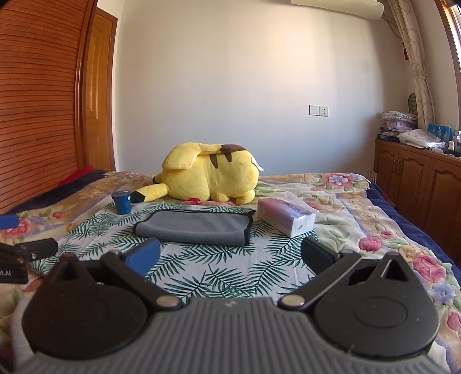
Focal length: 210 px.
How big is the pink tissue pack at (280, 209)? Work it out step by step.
Physical span ~ 16.1 cm
Edges: (263, 198), (313, 229)
Span in pixels = sqrt((313 - 263)**2 + (229 - 198)**2) = 59 px
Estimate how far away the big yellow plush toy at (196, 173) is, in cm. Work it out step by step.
Physical span ~ 21.0 cm
Edges: (196, 198), (197, 143)
Span in pixels = sqrt((197 - 196)**2 + (198 - 143)**2) = 55 px
Depth = focal length * physical span / span in pixels = 210 * 21.0 / 55 = 80.2 cm
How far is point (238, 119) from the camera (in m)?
1.673
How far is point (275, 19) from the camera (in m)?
1.360
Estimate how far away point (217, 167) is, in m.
0.779
